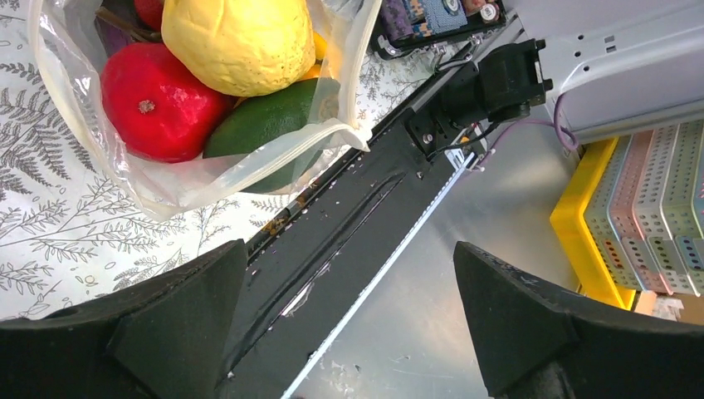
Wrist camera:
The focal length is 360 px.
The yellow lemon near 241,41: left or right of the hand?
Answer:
Left.
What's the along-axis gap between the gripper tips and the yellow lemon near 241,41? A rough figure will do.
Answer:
8cm.
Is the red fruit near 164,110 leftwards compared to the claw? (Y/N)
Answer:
Y.
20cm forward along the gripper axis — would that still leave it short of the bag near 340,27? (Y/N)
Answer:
N.
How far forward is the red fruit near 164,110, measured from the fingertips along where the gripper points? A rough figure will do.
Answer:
8cm.
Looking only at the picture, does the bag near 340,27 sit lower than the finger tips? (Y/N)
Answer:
N.
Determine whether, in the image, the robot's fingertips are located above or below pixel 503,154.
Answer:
Below.
